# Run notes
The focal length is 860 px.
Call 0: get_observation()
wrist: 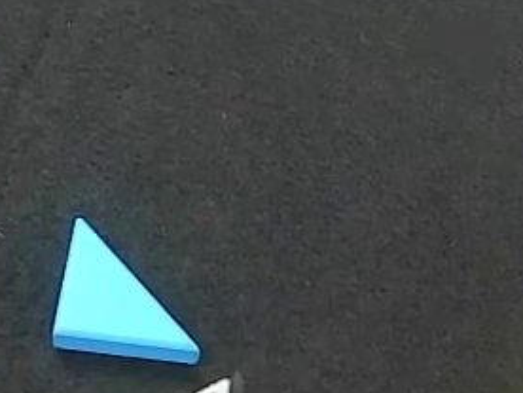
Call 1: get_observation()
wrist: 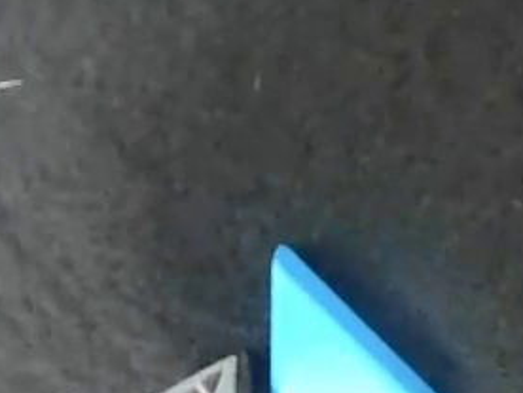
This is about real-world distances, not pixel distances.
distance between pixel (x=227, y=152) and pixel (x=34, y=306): 3 cm.
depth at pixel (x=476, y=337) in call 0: 23 cm.
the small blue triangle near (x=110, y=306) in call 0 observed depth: 20 cm.
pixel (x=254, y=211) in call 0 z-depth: 24 cm.
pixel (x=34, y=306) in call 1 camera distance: 11 cm.
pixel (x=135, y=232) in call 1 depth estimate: 11 cm.
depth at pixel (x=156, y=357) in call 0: 20 cm.
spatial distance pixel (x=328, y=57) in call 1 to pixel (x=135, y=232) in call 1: 3 cm.
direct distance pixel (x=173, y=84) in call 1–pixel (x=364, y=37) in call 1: 2 cm.
